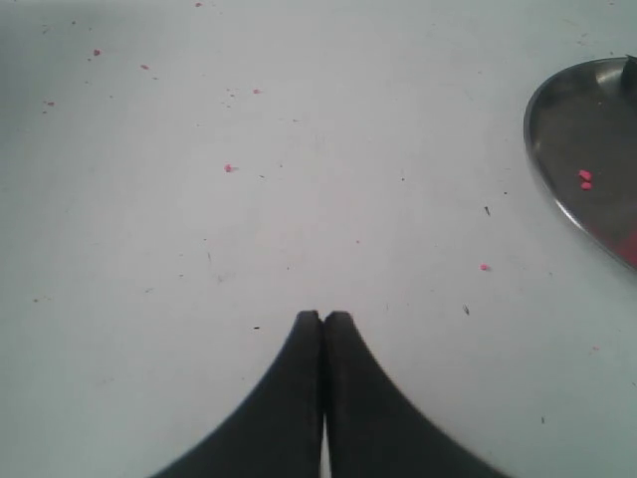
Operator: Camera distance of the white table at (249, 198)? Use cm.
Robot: 29.1
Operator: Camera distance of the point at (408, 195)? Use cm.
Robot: 30.2
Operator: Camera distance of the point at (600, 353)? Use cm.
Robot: 23.8
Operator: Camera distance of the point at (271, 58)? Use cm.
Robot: 39.9
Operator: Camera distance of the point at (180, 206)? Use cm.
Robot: 28.3
